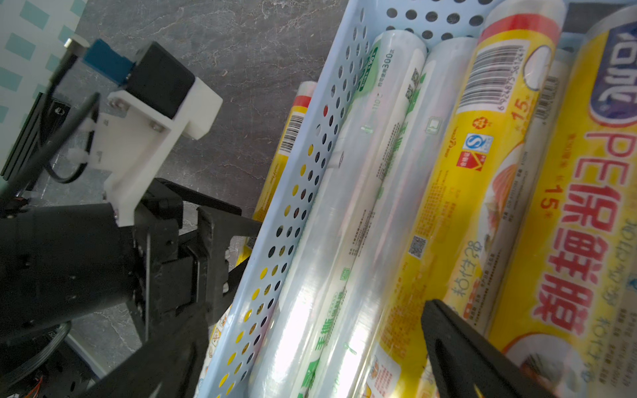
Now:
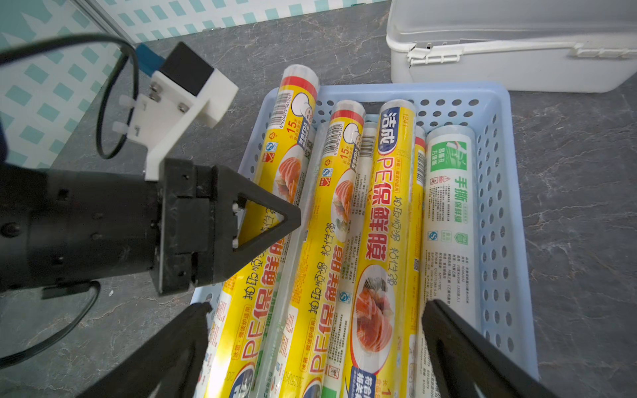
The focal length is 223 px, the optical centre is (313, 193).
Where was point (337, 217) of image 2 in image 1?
[488, 231]
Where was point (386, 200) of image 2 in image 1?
[605, 223]
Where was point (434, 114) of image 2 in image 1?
out of view
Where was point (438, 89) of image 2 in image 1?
out of view
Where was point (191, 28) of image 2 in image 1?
out of view
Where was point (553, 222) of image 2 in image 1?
out of view
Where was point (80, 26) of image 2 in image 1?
out of view
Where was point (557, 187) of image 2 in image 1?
out of view
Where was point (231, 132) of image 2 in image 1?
[282, 38]
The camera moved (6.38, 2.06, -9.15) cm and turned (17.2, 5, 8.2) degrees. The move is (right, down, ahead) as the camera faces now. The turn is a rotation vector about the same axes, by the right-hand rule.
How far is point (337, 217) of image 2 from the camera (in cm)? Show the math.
Same point in image 1: (488, 231)
Lens distortion: small
With the camera's turn undone = (488, 231) rotated by (-17.2, -5, -8.2) degrees = (479, 275)
Shift in x = 479 - 337 = 142 px
Pixels from centre = 479 - 313 = 166 px
Depth = (focal length · move right - pixels from centre · move ahead) / shift = (223 · 6.38 - 166 · (-9.15)) / 142 = (1422.74 - (-1518.9)) / 142 = 2941.64 / 142 = 20.7 cm
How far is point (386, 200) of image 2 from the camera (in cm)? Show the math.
Same point in image 1: (605, 223)
Lens distortion: small
With the camera's turn undone = (605, 223) rotated by (-17.2, -5, -8.2) degrees = (577, 248)
Shift in x = 577 - 386 = 191 px
Pixels from centre = 577 - 313 = 264 px
Depth = (focal length · move right - pixels from centre · move ahead) / shift = (223 · 6.38 - 264 · (-9.15)) / 191 = (1422.74 - (-2415.6)) / 191 = 3838.34 / 191 = 20.1 cm
